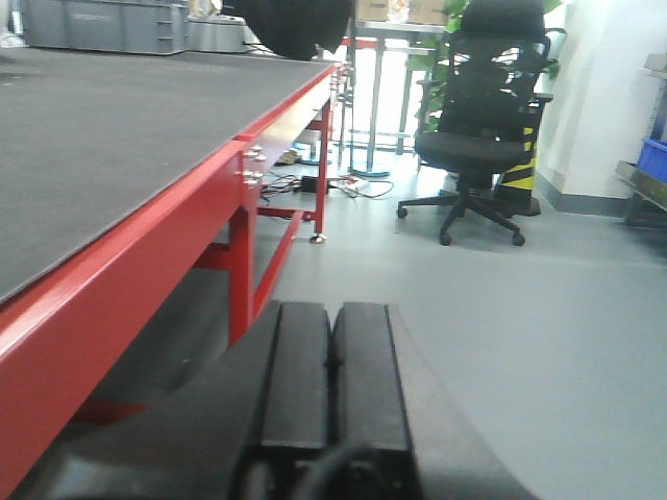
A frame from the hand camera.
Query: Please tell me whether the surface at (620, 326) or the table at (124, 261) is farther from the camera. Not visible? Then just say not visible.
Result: The surface at (620, 326)
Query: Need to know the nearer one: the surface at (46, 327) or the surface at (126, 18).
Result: The surface at (46, 327)
